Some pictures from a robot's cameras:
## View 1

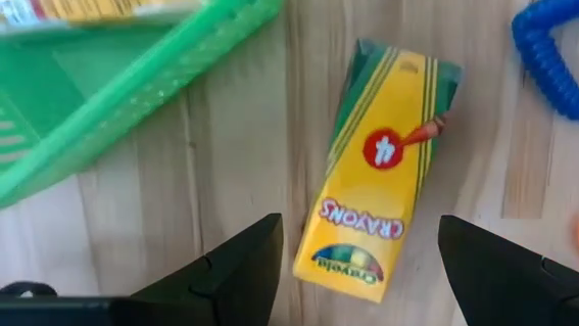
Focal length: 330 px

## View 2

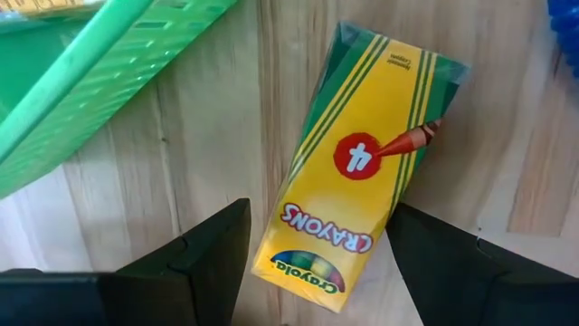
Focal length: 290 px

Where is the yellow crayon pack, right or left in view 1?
right
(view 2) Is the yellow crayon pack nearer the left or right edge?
right
